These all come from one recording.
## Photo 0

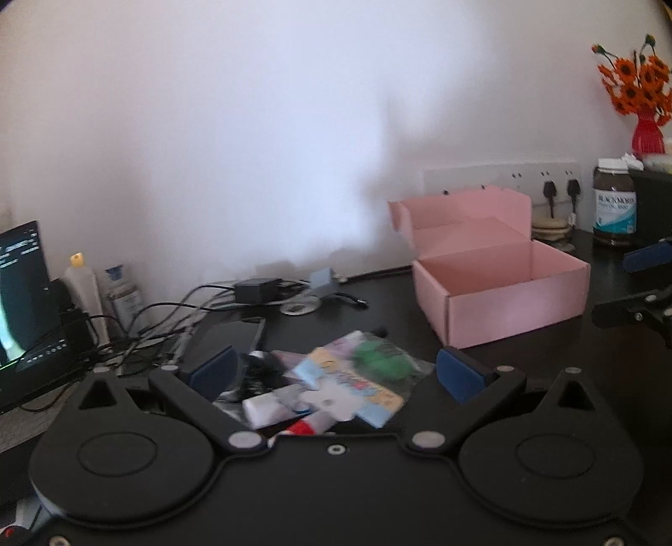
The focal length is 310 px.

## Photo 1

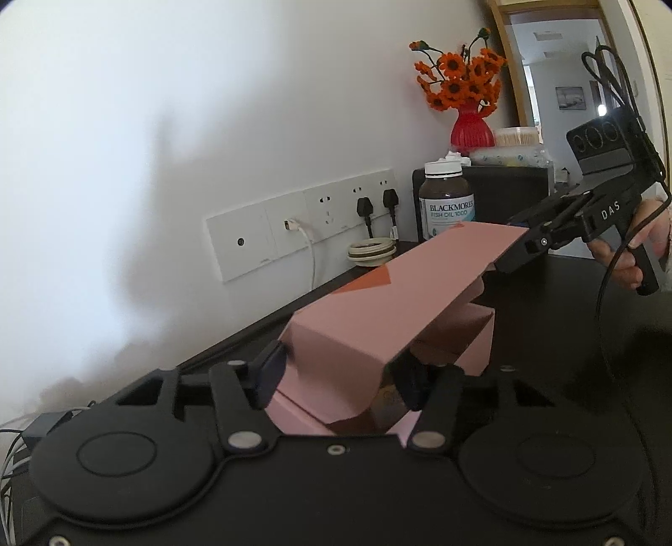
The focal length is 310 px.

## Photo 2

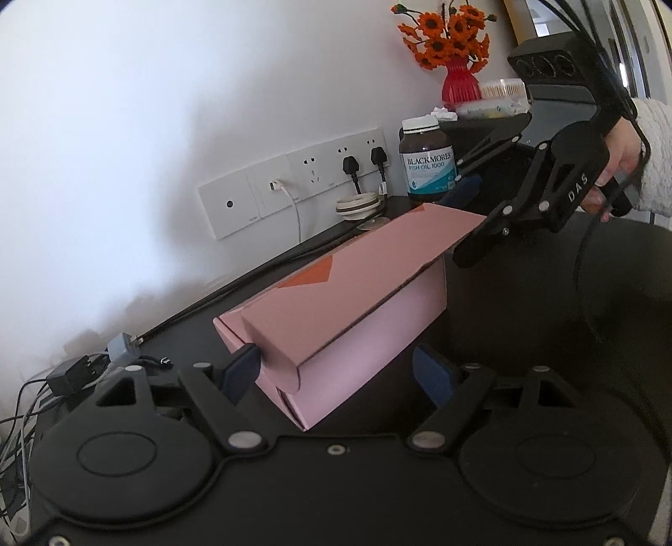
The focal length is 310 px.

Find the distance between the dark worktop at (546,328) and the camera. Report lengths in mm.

about 218 mm

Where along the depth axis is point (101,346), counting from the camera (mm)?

about 371 mm

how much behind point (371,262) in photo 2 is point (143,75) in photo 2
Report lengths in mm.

about 162 mm

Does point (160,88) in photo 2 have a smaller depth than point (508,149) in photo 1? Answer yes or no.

yes

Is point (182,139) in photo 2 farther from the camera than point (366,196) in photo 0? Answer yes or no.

no

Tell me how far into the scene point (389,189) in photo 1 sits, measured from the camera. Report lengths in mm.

about 625 mm

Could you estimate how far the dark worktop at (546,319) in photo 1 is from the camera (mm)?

about 302 mm

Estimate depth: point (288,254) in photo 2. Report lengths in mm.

about 523 mm

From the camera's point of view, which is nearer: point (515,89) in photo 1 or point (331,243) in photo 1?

point (331,243) in photo 1

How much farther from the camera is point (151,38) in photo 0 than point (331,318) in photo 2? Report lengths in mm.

244 mm

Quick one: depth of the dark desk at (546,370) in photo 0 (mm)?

about 213 mm

